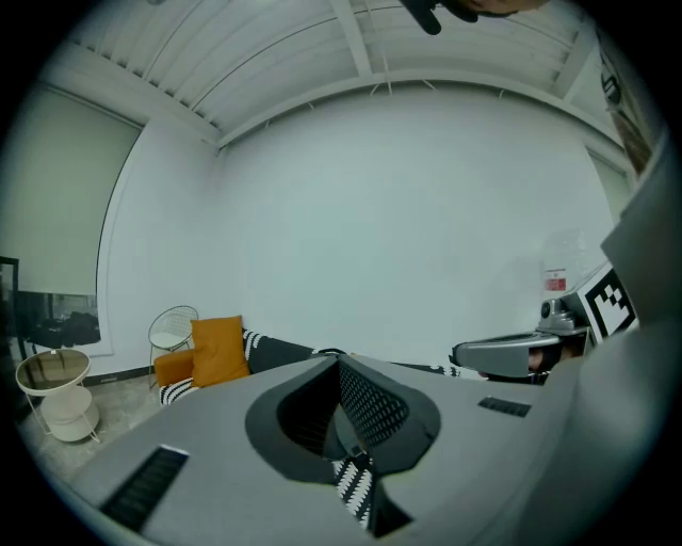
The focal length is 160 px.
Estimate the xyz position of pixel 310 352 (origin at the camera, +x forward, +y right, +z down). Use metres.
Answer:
(0.915, -0.186, 0.481)

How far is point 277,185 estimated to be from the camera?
45.43 inches

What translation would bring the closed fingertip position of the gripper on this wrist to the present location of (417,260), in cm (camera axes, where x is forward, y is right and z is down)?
(68.4, 39.0, -12.2)

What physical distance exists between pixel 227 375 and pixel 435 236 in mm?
1482

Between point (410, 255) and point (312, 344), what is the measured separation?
0.779m

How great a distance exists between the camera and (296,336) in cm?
98.6

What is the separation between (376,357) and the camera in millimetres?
813

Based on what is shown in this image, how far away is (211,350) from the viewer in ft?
2.734

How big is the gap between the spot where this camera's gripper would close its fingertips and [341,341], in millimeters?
850

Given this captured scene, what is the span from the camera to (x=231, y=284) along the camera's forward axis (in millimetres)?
1224

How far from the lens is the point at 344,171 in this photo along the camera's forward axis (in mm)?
976

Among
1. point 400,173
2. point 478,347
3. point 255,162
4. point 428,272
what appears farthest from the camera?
point 255,162

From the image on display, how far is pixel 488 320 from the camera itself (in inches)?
25.29

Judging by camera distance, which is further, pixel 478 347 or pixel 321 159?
pixel 321 159

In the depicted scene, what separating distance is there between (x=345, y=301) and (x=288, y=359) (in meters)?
0.528

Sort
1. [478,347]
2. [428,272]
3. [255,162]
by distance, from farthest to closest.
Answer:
[255,162] > [428,272] > [478,347]

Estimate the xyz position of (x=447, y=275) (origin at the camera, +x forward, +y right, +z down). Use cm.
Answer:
(73.8, 54.2, 1.0)

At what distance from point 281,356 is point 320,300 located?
0.456 meters

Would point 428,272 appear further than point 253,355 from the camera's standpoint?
No

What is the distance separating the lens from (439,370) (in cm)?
67.9

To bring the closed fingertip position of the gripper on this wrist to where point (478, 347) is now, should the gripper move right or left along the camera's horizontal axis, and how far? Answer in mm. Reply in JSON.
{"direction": "right", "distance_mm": 137}

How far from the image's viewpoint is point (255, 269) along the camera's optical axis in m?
1.143

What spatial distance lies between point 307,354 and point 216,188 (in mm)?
2027

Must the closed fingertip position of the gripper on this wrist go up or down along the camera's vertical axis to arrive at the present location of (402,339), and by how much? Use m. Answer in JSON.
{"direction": "down", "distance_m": 0.294}

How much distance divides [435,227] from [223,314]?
1.749 m

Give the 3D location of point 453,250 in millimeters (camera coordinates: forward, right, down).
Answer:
(735, 584, -124)

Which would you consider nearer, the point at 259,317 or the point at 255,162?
the point at 259,317
